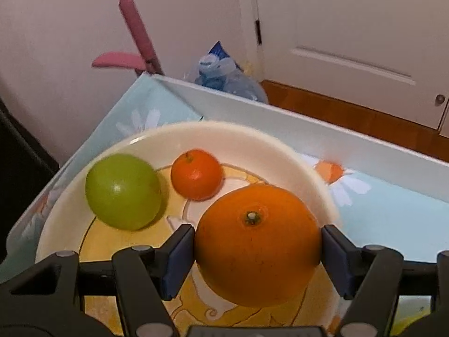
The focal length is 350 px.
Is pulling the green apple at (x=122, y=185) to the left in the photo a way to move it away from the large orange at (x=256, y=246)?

Yes

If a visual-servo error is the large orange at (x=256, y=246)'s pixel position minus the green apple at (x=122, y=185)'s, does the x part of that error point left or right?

Right

